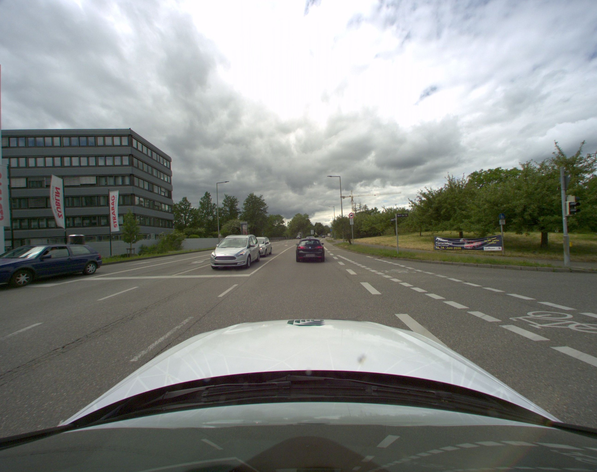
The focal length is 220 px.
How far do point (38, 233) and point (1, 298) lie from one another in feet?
153

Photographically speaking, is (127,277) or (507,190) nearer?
(127,277)

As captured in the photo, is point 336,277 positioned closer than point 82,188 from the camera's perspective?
Yes

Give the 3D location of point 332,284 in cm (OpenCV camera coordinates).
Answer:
(96, 155, 711)

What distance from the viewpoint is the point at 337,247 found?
93.6 feet

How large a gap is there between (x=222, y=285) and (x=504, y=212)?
17.7 metres

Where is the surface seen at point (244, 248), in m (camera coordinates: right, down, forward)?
(-2.94, 0.68, 11.26)

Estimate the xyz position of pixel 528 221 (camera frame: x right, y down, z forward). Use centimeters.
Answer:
(1436, -86, 1423)

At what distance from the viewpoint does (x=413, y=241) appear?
25156mm

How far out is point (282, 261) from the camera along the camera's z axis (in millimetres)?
13943

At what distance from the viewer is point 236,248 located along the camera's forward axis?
36.2 feet

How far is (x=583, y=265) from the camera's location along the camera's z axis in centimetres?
1043

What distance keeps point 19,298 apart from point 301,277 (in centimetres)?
804

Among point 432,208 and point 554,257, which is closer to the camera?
point 554,257

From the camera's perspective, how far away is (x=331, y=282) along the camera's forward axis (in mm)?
7347

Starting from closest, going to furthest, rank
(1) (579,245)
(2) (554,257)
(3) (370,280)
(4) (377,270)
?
(3) (370,280)
(4) (377,270)
(2) (554,257)
(1) (579,245)

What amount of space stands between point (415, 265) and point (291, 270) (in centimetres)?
625

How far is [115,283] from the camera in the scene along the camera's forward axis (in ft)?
25.5

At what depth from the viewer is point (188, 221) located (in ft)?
233

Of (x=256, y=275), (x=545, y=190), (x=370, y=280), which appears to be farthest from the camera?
(x=545, y=190)

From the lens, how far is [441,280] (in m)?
7.29

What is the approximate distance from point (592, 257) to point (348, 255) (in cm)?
1310

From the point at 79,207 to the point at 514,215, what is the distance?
55.8 m
